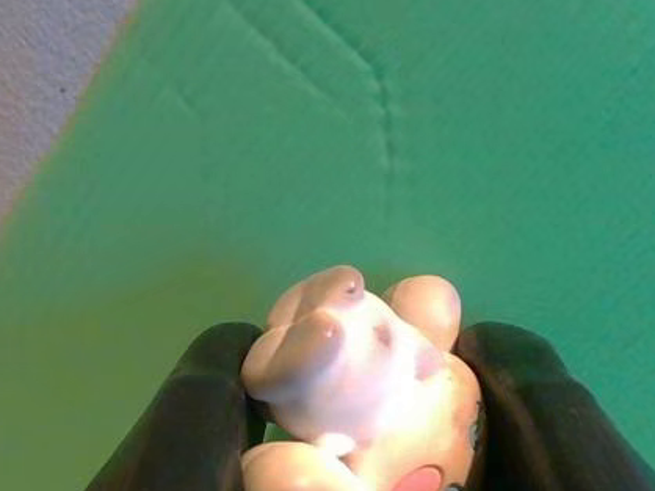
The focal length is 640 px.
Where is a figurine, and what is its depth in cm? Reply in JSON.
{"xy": [354, 370], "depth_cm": 7.6}
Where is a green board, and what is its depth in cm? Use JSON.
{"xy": [508, 110], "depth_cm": 9.2}
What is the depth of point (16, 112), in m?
0.12
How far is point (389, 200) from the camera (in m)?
0.10
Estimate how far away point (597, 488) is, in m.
0.06
